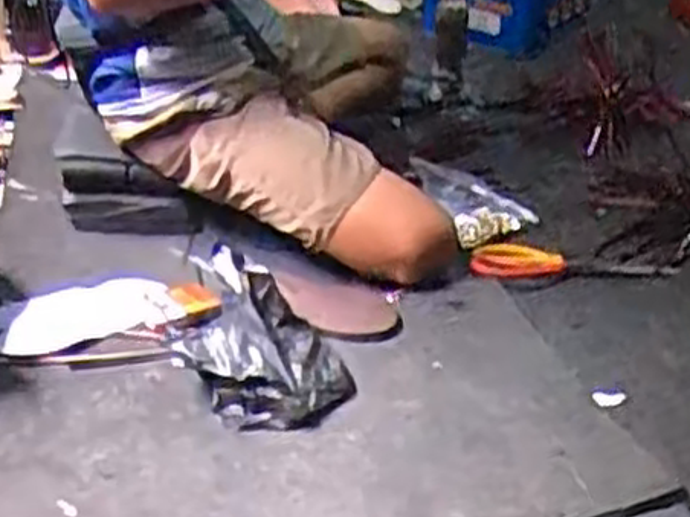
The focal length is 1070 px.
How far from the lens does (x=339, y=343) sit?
1.125 meters

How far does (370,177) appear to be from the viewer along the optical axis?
1255mm

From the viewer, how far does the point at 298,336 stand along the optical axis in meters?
1.105

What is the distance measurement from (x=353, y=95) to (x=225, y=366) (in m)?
0.615

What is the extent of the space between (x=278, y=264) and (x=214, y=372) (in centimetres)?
25.7

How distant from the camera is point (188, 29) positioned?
3.956 feet

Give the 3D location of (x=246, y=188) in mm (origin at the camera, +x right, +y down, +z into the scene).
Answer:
(-118, -84, 1285)

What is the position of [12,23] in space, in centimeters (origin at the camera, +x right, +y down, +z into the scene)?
(-52.6, -37.4, 167.5)

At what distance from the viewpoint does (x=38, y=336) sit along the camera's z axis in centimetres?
114.4

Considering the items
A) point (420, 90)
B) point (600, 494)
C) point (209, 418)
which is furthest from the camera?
point (420, 90)

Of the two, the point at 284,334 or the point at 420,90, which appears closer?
the point at 284,334

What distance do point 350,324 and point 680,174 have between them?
499mm

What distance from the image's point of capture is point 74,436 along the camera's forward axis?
0.964 meters

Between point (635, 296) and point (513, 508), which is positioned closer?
point (513, 508)

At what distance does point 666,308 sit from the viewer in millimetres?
1150

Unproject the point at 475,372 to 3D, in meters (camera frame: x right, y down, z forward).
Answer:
(0.127, 0.112, 1.060)

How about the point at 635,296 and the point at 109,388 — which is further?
the point at 635,296

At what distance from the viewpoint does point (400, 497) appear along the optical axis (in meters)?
0.893

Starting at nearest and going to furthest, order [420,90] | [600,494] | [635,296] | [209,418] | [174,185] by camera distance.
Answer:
1. [600,494]
2. [209,418]
3. [635,296]
4. [174,185]
5. [420,90]

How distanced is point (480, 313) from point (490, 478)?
30.5 cm

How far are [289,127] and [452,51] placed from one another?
0.430 metres

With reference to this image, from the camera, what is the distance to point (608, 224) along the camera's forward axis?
1.341 meters

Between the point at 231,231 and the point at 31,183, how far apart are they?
29.9 cm
